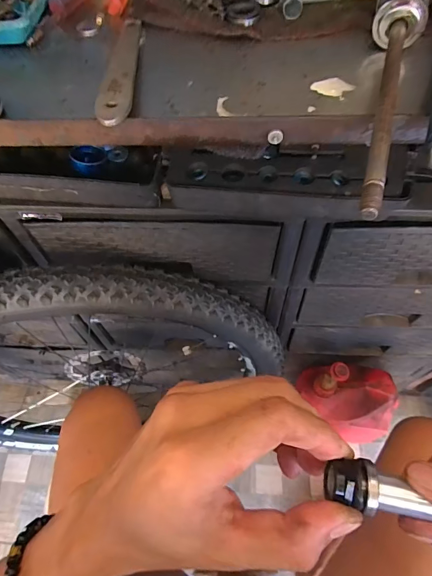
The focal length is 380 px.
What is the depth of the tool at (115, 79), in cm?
34.5
